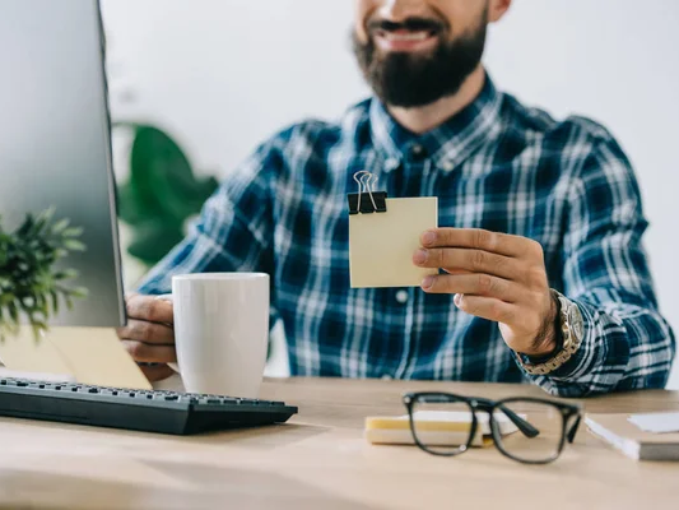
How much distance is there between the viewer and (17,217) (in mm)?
818

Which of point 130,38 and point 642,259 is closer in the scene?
point 642,259

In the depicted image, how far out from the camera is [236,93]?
9.76 feet

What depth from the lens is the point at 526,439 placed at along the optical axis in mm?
754

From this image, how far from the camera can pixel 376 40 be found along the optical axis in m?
1.75

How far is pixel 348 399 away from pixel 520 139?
816 mm

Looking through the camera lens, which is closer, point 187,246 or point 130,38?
point 187,246

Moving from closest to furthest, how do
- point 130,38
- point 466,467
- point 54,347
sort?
point 466,467
point 54,347
point 130,38

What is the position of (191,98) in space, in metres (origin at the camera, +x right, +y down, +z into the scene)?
(-0.57, -0.60, 3.04)

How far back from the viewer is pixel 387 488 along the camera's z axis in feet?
2.00

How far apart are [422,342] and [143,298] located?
60 cm

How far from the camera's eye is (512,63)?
2.64 metres

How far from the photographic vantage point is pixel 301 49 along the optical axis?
2.88 meters

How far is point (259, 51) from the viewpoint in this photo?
2.93 m

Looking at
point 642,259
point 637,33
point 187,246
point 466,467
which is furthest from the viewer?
point 637,33

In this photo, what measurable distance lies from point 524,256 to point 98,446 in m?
0.55

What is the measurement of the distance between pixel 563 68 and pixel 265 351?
6.48 feet

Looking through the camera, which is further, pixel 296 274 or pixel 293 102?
pixel 293 102

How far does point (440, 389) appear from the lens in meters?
1.07

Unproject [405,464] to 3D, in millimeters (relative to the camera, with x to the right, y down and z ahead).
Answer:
(57, 180, 677)

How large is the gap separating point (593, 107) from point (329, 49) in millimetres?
940

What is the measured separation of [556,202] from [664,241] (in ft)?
3.88

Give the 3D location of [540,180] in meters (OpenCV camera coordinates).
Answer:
(0.40, -0.15, 1.55)
